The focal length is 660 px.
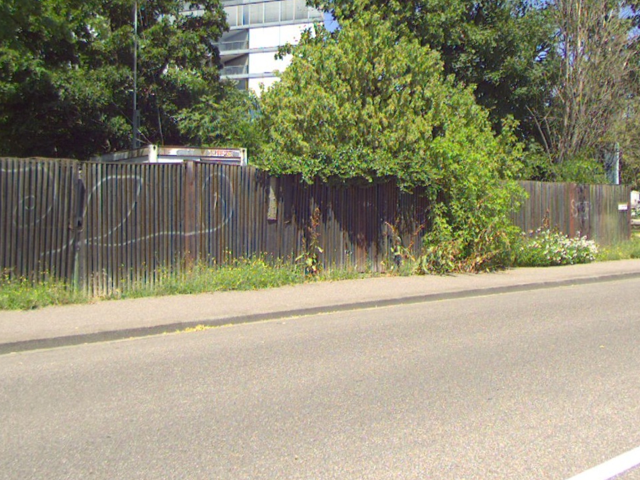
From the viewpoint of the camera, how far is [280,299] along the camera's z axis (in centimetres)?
963

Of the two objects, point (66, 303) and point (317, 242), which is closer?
point (66, 303)

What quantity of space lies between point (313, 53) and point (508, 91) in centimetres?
986

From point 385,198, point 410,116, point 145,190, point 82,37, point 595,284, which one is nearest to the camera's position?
point 145,190

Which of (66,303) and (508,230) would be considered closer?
(66,303)

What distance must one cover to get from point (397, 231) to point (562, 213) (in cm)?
660

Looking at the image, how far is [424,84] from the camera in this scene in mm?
17275

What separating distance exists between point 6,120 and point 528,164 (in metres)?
22.1

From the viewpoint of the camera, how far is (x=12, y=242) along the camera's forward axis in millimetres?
9081

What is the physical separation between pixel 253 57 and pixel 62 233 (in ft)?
235

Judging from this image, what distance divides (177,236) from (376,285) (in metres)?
3.40

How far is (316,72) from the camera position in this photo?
1669cm

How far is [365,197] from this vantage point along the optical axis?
13714mm

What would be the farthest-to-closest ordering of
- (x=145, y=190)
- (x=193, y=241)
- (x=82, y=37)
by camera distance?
1. (x=82, y=37)
2. (x=193, y=241)
3. (x=145, y=190)

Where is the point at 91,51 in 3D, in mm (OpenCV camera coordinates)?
(-10520, -8325, 29232)

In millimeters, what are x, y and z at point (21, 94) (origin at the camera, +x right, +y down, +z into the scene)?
(-14003, -6524, 29668)

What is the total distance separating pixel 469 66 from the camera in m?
20.8

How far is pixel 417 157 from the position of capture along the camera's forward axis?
17.8 m

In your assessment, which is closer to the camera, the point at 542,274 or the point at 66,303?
the point at 66,303

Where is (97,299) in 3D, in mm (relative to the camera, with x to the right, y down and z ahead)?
(-3104, 804, 9103)

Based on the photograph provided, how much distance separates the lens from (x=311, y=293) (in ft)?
33.4

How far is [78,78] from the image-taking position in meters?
25.6

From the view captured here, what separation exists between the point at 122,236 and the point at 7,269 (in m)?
1.77
